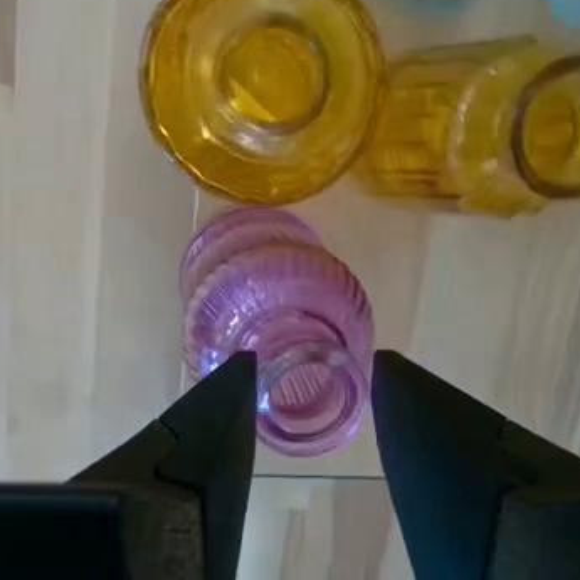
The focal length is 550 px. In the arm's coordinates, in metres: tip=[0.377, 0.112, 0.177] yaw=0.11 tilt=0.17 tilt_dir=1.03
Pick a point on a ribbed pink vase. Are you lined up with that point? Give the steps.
Ribbed pink vase: pixel (273, 295)
Spot straight below the gripper: (308, 347)
Offset right in the picture ≈ -0.006 m
Offset up in the picture ≈ 0.009 m
Picture right, in the arm's axes = (cos(yaw), sin(yaw)) = (cos(0.11), sin(0.11)) = (0.994, 0.110)
Picture up, in the arm's axes = (-sin(yaw), cos(yaw)) = (-0.110, 0.994)
Move = offset right × picture right + offset up × picture up = -0.006 × (0.994, 0.110) + 0.009 × (-0.110, 0.994) = (-0.007, 0.008) m
New position = tip + move = (0.377, 0.112) + (-0.007, 0.008) = (0.370, 0.120) m
Distance to move = √((-0.007)² + 0.008²) = 0.011 m
Lined up (within 0.02 m)? 0.011 < 0.02, so yes
